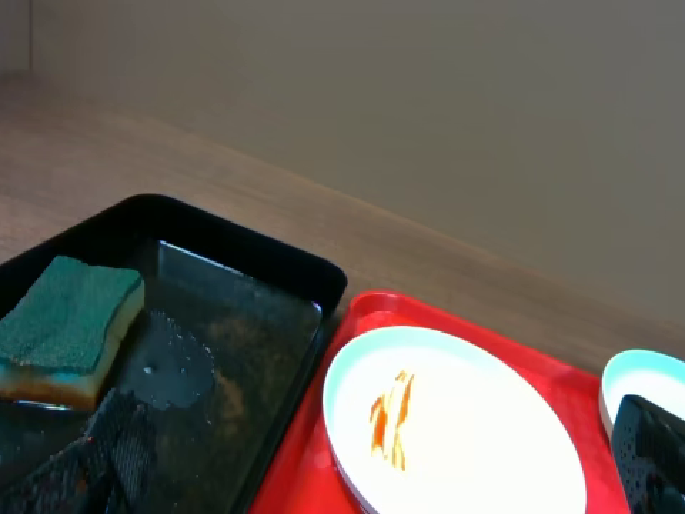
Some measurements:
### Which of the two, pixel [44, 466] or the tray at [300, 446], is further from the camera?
the tray at [300, 446]

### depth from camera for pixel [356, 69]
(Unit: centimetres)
55.3 cm

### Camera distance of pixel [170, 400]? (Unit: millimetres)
282 mm

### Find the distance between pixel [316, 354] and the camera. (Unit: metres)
0.337 m

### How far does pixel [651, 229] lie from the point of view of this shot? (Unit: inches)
21.8 in

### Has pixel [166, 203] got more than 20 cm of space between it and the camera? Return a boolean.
true

